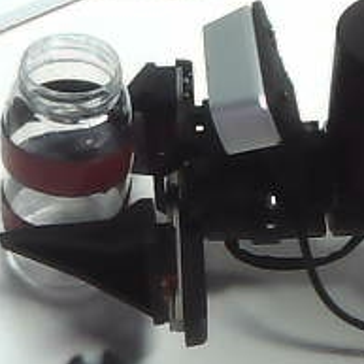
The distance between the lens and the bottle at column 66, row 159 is 36 cm.
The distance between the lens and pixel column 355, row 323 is 46 cm.
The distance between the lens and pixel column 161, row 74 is 40 cm.
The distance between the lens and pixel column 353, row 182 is 39 cm.
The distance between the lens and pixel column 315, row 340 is 45 cm.
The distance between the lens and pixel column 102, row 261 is 38 cm.
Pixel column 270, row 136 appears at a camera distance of 35 cm.
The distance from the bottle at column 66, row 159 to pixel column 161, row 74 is 7 cm.
